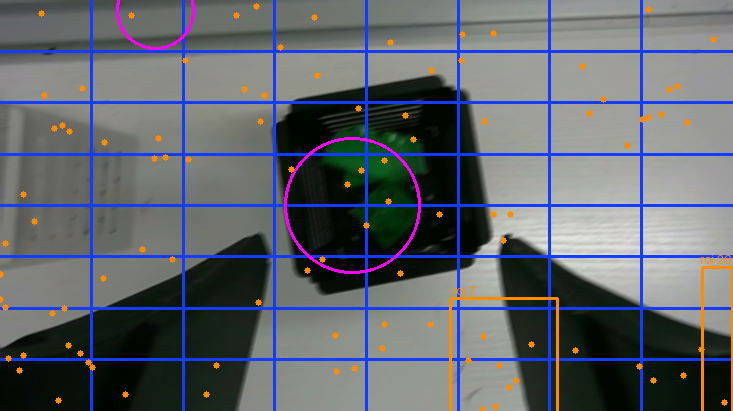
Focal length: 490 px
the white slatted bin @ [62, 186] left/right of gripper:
Left.
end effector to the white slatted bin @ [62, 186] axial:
7.9 centimetres.
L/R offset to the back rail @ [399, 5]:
0.6 centimetres to the right.
